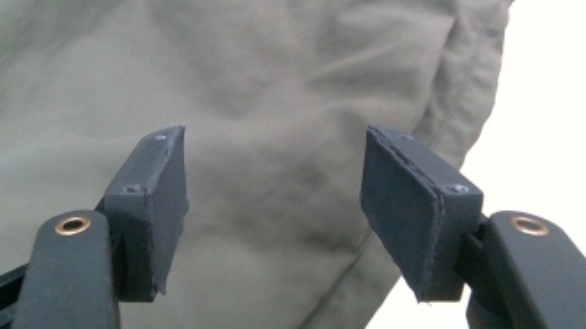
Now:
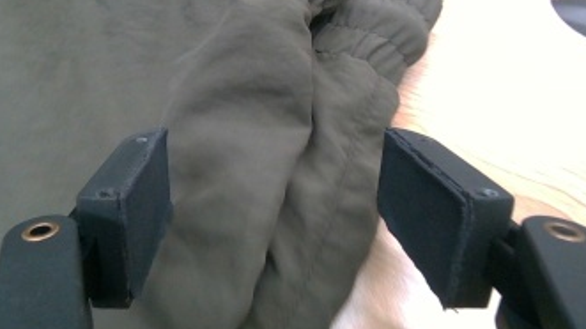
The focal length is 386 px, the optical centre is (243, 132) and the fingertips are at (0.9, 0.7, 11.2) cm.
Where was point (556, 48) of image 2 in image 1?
out of view
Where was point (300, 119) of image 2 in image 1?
[449, 9]
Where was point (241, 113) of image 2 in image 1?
[399, 3]
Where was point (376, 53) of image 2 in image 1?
out of view
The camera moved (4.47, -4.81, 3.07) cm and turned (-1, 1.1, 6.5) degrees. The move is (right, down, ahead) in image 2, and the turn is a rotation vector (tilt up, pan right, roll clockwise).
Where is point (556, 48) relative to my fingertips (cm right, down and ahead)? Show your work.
In image 1: out of view, so can't triangulate
Estimated depth ≈ 14.6 cm
Right of the camera ≈ 12.0 cm
Down from the camera ≈ -3.2 cm
From the fingertips = (right, down, depth) - fingertips = (12.0, -3.2, 14.6) - (0.9, 0.7, 11.2) = (11.1, -3.9, 3.4) cm
Would closing now pinch that exact spot? no
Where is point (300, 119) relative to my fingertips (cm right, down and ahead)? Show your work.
In image 1: (449, 9)
Lens distortion: small
Corrected for the turn = (449, 9) rotated by (1, -1.1, -6.5) degrees = (425, -19)
Shift in y = -19 - 119 = -138 px
Pixels from centre = -19 - 132 = -151 px
Depth = (focal length · move down - pixels from centre · move ahead) / shift = (386 · (-4.81) - (-151) · 3.07) / (-138) = (-1856.66 - (-463.57)) / (-138) = -1393.09 / (-138) = 10.1 cm
Right of the camera = (x - centre x) · depth / focal length = (300 - 243) · 10.1 / 386 = 1.5 cm
Down from the camera = (y - centre y) · depth / focal length = (119 - 132) · 10.1 / 386 = -0.3 cm
From the fingertips = (right, down, depth) - fingertips = (1.5, -0.3, 10.1) - (0.9, 0.7, 11.2) = (0.6, -1.0, -1.1) cm
Would closing now pinch that exact spot? maybe
